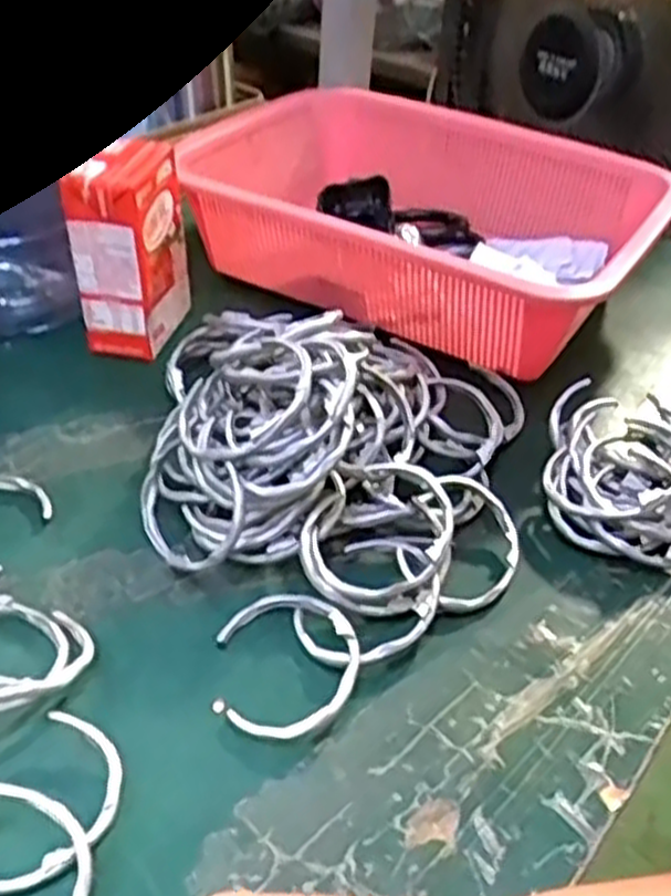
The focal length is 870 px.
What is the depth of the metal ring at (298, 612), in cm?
34.6
